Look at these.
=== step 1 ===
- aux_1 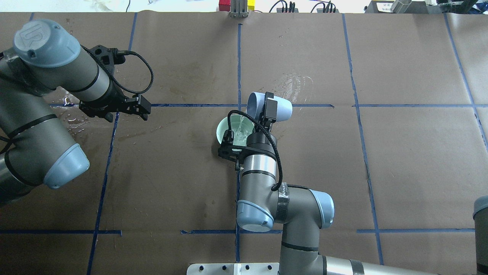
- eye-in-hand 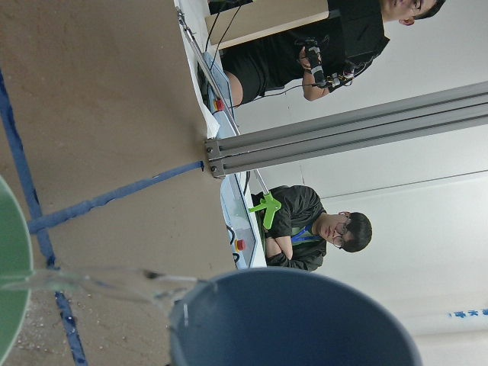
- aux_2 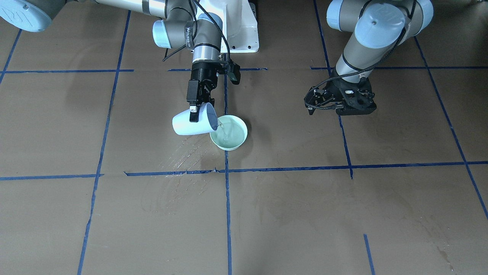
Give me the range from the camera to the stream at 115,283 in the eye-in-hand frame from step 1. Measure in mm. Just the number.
305
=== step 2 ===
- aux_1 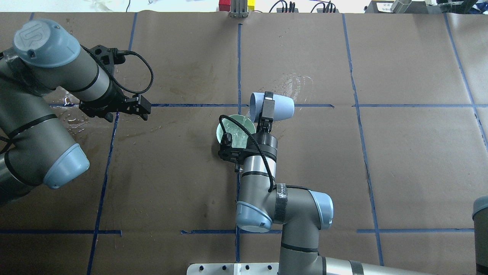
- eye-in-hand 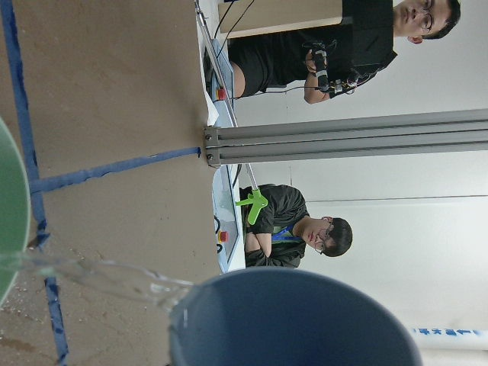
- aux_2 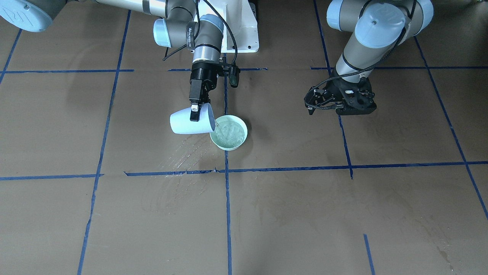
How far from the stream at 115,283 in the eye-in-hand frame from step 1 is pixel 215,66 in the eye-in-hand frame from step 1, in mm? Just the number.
897
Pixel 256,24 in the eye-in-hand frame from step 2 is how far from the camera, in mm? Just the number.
1171
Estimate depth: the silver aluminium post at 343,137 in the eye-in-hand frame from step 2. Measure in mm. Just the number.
552
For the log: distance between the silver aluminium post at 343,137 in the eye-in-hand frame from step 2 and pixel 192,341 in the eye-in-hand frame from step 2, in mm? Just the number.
442
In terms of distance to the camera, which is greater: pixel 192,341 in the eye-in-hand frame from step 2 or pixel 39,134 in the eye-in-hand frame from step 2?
pixel 39,134 in the eye-in-hand frame from step 2
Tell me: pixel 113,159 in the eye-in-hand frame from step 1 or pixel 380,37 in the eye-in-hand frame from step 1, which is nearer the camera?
pixel 113,159 in the eye-in-hand frame from step 1
